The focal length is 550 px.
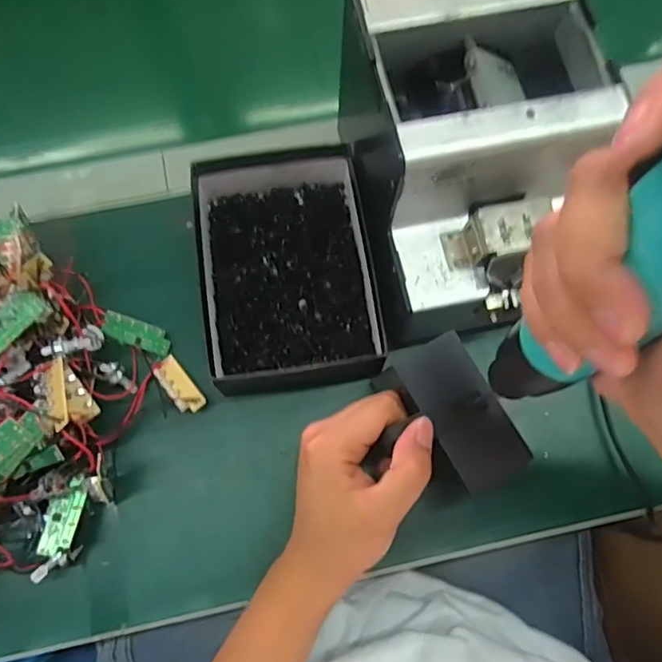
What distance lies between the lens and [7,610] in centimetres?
36.0

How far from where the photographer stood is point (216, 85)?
0.897 metres

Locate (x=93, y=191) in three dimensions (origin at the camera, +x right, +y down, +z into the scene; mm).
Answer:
(-186, -109, 428)

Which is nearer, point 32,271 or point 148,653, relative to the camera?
point 32,271

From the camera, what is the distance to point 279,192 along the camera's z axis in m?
0.422

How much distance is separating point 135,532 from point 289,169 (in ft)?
0.899

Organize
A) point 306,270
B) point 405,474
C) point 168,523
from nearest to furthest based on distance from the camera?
1. point 405,474
2. point 168,523
3. point 306,270

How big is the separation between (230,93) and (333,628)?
0.812m

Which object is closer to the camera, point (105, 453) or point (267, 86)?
point (105, 453)

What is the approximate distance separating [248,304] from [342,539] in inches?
6.90

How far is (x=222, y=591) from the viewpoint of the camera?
35.6 cm

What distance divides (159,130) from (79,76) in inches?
6.56

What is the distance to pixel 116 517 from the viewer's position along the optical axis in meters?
0.358

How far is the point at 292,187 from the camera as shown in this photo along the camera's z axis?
423 mm

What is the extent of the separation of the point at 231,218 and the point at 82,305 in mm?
124

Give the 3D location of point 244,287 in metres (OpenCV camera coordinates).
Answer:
(-0.062, -0.032, 0.394)

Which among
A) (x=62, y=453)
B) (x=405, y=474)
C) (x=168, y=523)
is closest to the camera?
(x=405, y=474)

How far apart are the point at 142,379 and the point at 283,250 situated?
0.137 meters

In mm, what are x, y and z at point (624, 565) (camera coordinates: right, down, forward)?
(265, 212, 503)

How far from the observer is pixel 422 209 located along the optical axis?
0.334m

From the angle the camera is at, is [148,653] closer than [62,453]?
No

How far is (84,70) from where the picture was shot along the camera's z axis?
2.484 feet

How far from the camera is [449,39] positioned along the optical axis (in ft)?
1.047
